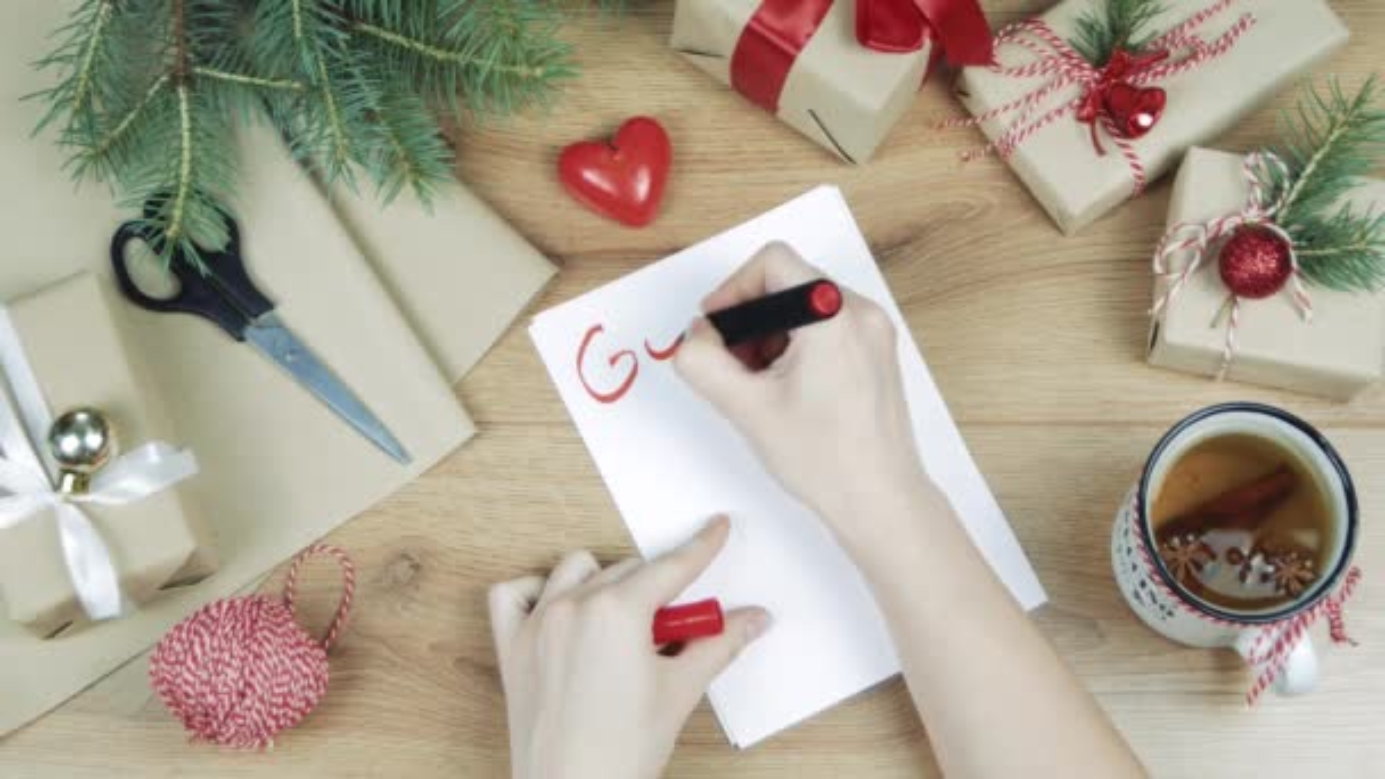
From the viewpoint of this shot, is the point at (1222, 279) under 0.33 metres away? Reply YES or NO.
NO.
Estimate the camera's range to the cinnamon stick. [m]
Approximately 0.784 metres.
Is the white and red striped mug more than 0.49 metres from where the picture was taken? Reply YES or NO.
YES.
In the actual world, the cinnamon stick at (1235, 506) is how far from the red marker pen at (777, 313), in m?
Approximately 0.208 metres.
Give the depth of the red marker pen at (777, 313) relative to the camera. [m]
Approximately 0.765 metres.
